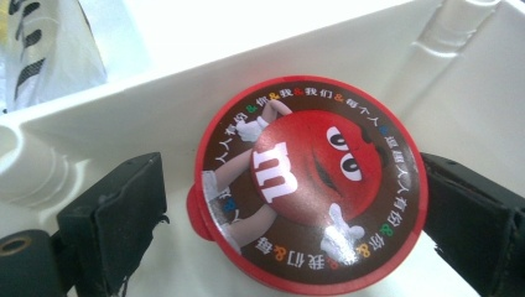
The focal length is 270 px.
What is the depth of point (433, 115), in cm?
14.3
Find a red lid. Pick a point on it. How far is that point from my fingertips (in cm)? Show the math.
Where the fingertips would meet: at (283, 168), depth ≈ 11.2 cm
Red lid: at (307, 196), depth ≈ 6.8 cm
Forward = object depth - fingertip depth = 6.8 - 11.2 = -4.4 cm
Right of the fingertips ≈ 0.3 cm
Down from the fingertips ≈ 0.4 cm
Straight-line distance = √(forward² + right² + down²) = √((-4.4)² + 0.3² + 0.4²) = 4.4 cm
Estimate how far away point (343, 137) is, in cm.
7.5
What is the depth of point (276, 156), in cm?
7.3
